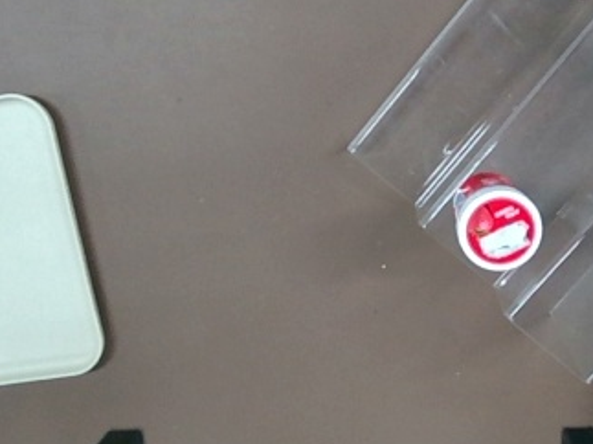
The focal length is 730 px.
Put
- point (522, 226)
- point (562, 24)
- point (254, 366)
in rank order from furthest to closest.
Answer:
1. point (254, 366)
2. point (562, 24)
3. point (522, 226)

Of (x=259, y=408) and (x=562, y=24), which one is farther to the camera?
(x=259, y=408)

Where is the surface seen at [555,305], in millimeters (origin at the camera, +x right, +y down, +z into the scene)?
(224, 73, 612)

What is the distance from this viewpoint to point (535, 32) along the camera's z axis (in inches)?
22.32

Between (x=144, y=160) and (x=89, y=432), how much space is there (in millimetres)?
261

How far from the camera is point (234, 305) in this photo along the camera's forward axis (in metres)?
0.667

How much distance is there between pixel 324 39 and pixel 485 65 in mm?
135

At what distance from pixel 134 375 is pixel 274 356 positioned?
12.8 centimetres

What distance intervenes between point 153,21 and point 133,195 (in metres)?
0.150

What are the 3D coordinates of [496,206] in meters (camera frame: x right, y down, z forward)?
(0.112, -0.009, 0.399)

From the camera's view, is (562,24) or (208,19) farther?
(208,19)

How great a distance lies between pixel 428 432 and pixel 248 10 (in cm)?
40.4

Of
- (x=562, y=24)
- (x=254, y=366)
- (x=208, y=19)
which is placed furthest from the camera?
(x=254, y=366)

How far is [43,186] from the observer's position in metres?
0.665

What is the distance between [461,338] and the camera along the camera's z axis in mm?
639

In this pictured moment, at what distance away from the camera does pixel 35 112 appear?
2.128ft

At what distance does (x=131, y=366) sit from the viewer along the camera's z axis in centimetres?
69.6

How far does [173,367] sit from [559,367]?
1.139 feet

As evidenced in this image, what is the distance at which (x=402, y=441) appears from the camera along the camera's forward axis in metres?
0.670

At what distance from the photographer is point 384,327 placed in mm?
647

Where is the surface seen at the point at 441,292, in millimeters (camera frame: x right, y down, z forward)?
(127, 62, 632)

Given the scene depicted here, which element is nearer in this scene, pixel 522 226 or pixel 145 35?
pixel 522 226

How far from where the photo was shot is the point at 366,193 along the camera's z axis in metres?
0.623
